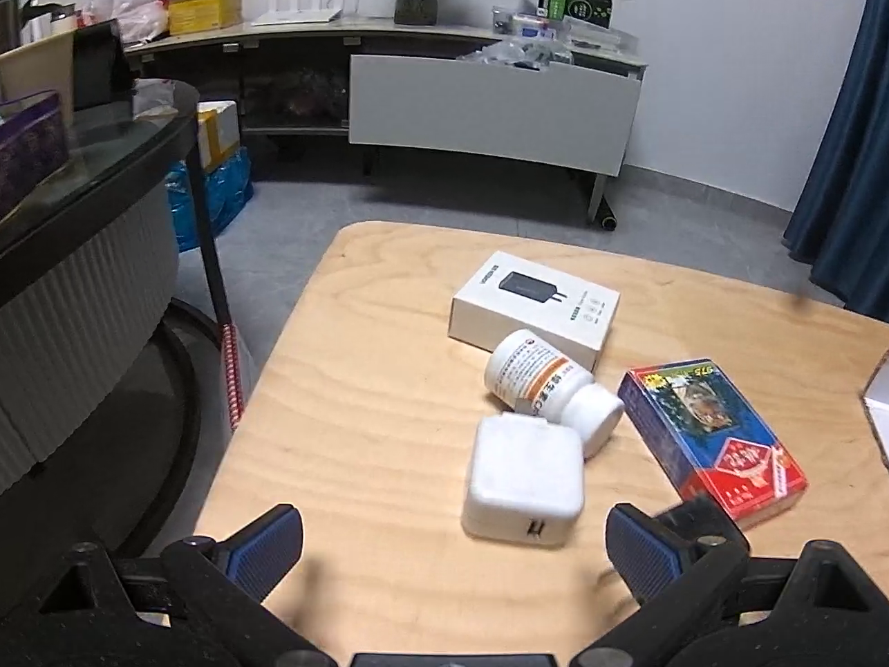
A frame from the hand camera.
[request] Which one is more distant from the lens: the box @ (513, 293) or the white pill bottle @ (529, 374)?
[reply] box
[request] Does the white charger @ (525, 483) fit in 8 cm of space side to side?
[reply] Yes.
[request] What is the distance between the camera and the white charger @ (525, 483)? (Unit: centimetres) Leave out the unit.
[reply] 17.0
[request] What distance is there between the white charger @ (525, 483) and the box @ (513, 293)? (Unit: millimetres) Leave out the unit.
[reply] 114
